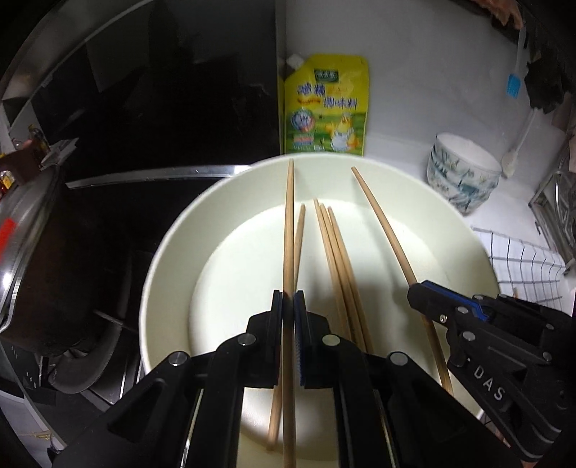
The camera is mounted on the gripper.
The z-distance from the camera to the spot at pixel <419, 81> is 8.8 inches.
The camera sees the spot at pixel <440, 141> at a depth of 8.8 inches.
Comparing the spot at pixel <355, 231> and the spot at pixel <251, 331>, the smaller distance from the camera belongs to the spot at pixel <251, 331>.
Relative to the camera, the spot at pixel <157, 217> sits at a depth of 10.7 inches.
